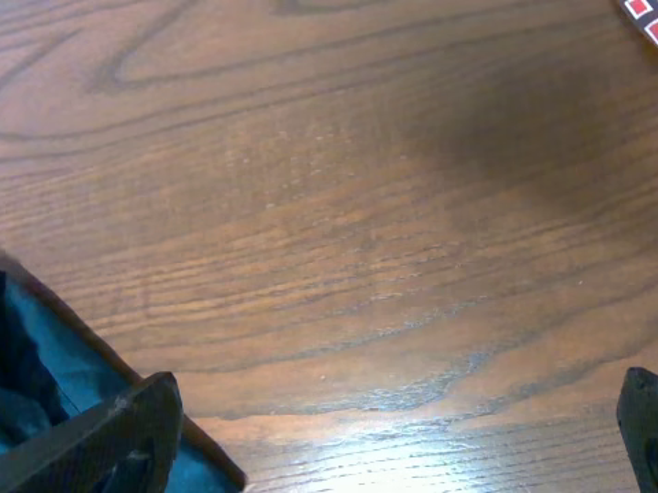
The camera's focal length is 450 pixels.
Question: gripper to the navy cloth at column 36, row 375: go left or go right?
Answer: left

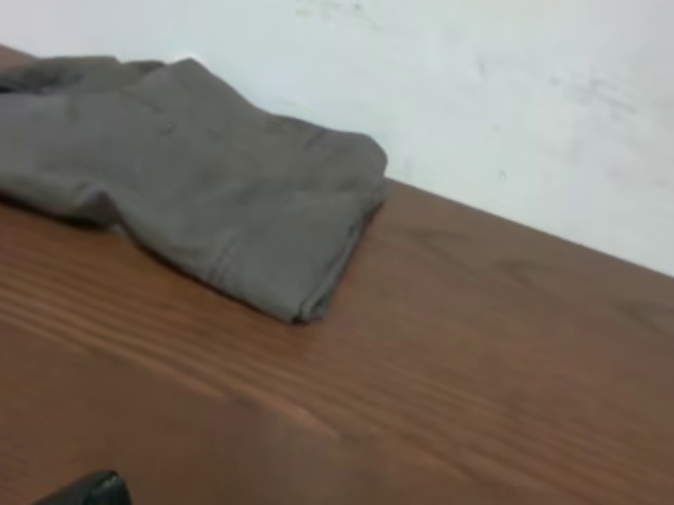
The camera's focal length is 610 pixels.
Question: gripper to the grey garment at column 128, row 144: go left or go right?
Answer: left

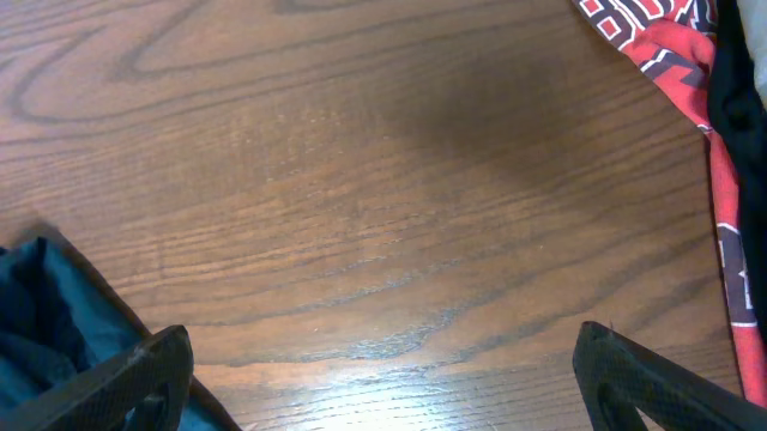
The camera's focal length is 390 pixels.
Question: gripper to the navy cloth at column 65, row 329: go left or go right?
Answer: left

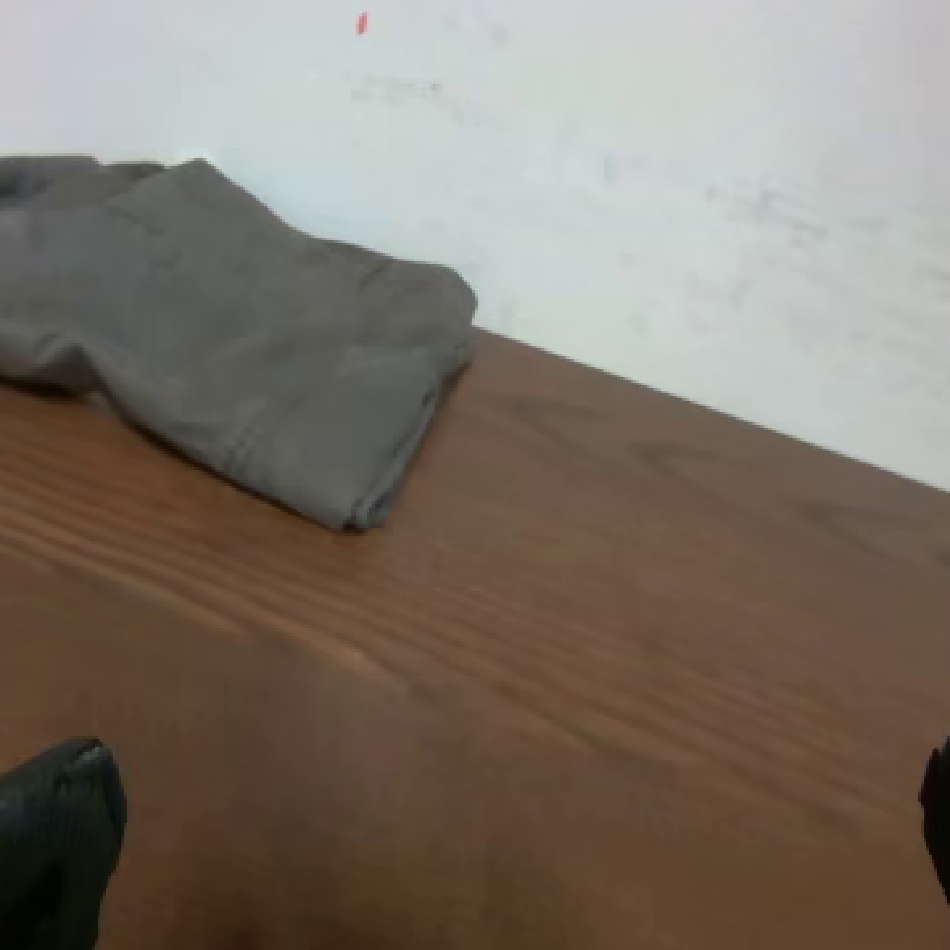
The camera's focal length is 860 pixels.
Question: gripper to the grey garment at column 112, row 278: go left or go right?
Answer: left

